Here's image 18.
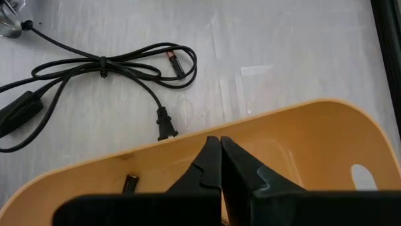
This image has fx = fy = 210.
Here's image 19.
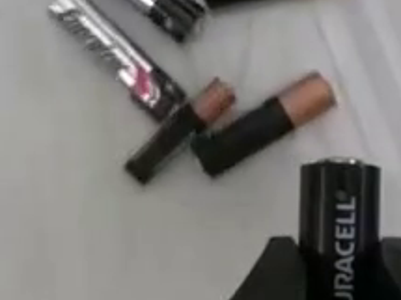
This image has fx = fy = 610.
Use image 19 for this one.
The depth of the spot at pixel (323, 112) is 20 cm.
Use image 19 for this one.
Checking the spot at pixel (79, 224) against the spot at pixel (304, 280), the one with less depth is the spot at pixel (304, 280).
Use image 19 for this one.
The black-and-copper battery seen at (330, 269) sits 9 cm from the camera.
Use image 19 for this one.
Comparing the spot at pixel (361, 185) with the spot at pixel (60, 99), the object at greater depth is the spot at pixel (60, 99).
